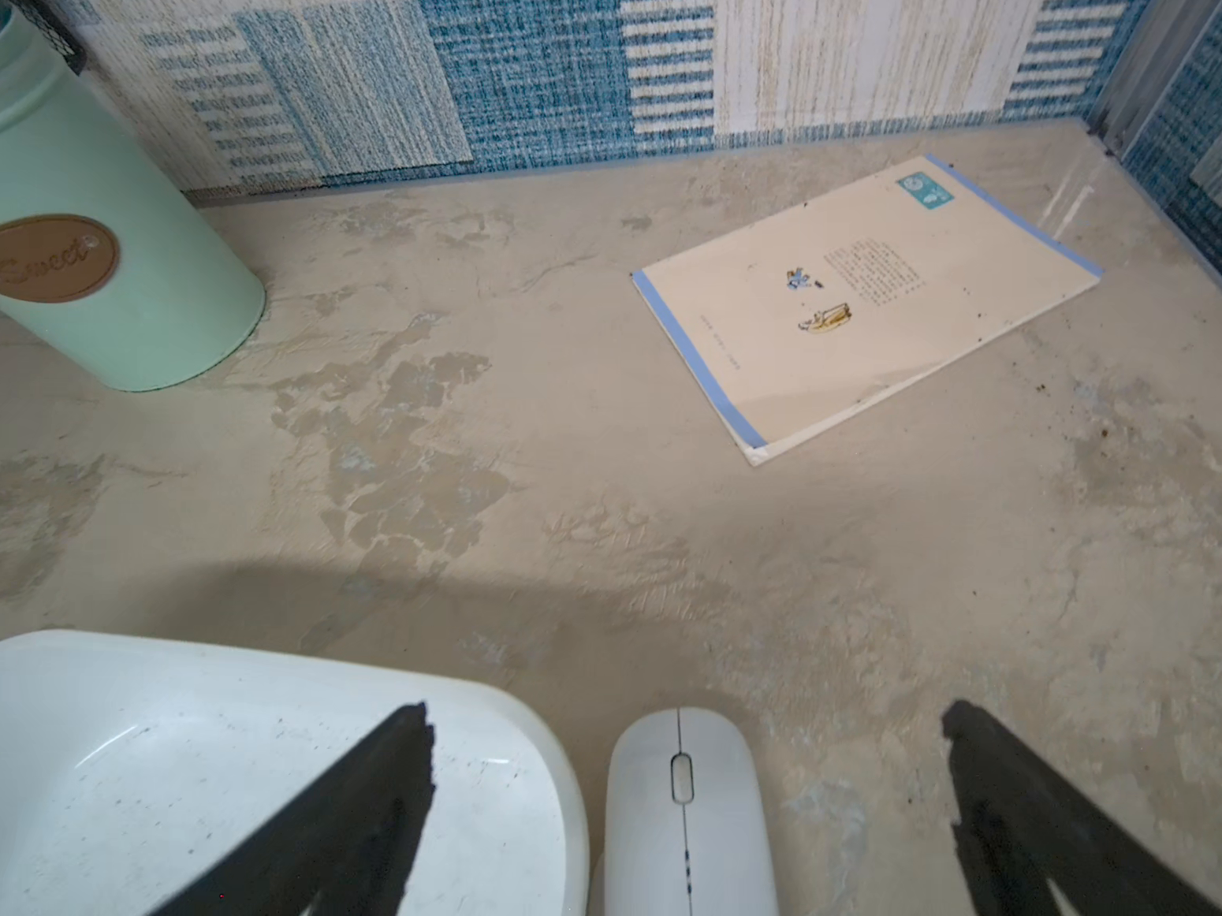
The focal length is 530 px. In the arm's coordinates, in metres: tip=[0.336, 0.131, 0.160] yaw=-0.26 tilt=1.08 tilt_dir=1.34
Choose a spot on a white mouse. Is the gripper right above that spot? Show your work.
White mouse: at (685, 825)
Where the gripper would land: (710, 792)
Error right in the picture ≈ -0.009 m
Error up in the picture ≈ -0.010 m
Picture right, in the arm's axes = (cos(yaw), sin(yaw)) = (cos(-0.26), sin(-0.26)) = (0.966, -0.257)
Picture up, in the arm's axes = (-sin(yaw), cos(yaw)) = (0.257, 0.966)
Move = error right * picture right + error up * picture up = -0.009 * (0.966, -0.257) + (-0.010) * (0.257, 0.966) = (-0.011, -0.007) m
New position = tip + move = (0.336, 0.131) + (-0.011, -0.007) = (0.325, 0.124) m
Length of the move = sqrt((-0.011)^2 + (-0.007)^2) = 0.013 m
Lined up (within 0.02 m)? 0.013 < 0.02, so yes
